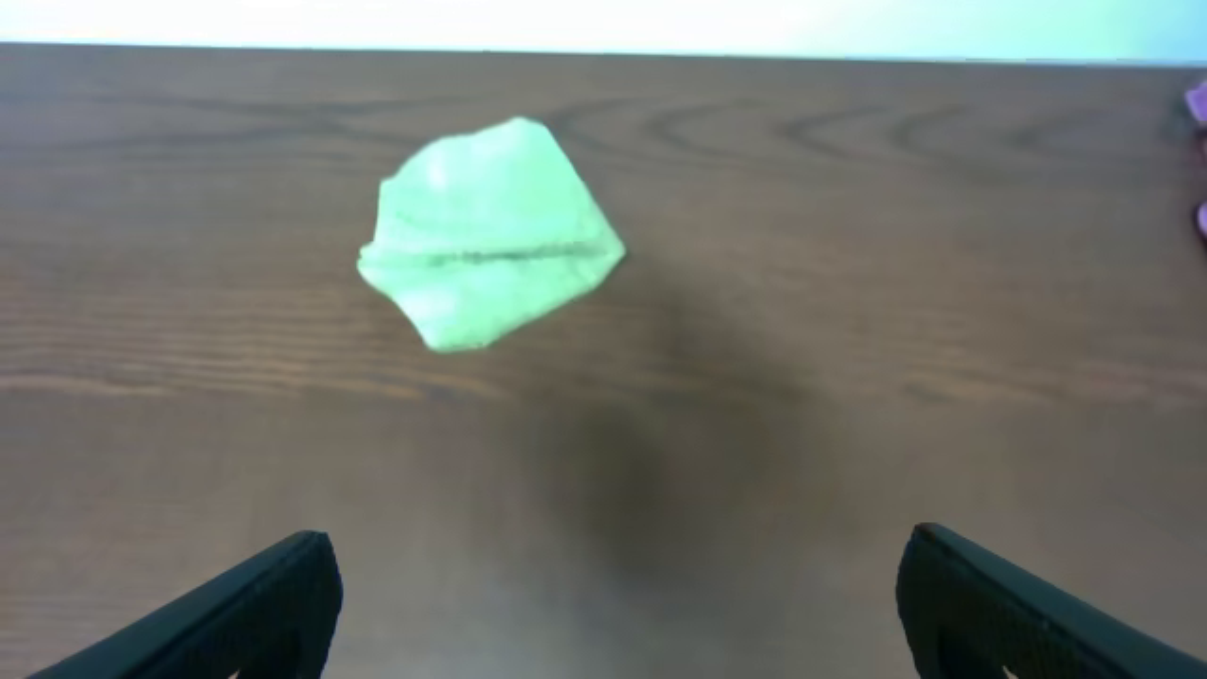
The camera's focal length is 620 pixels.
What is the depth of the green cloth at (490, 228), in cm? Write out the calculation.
Physical span ≈ 15.5 cm
Endpoints: (385, 295), (577, 174)
Span in pixels = √((577 − 385)² + (295 − 174)²) = 227 px
Distance = focal length × physical span / span in pixels = 620 × 15.5 / 227 = 42.3 cm
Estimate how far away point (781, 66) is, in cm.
56.1
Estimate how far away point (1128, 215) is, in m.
0.47
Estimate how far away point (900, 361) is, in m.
0.40
